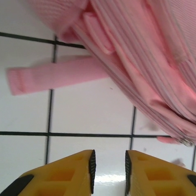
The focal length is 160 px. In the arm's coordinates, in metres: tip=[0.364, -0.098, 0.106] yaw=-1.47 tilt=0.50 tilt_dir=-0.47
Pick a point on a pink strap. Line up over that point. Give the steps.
Pink strap: pixel (55, 75)
Where the gripper would land: (85, 124)
Gap right in the picture ≈ -0.033 m
Gap up in the picture ≈ 0.056 m
Picture right, in the arm's axes = (cos(yaw), sin(yaw)) = (cos(-1.47), sin(-1.47)) = (0.101, -0.995)
Picture up, in the arm's axes = (-sin(yaw), cos(yaw)) = (0.995, 0.101)
Move = gap right * picture right + gap up * picture up = -0.033 * (0.101, -0.995) + 0.056 * (0.995, 0.101) = (0.052, 0.038) m
Target = tip + move = (0.364, -0.098) + (0.052, 0.038) = (0.416, -0.060) m
Distance to move = sqrt(0.052^2 + 0.038^2) = 0.064 m
Lined up before the move (within 0.02 m)? 0.064 >= 0.02, so no
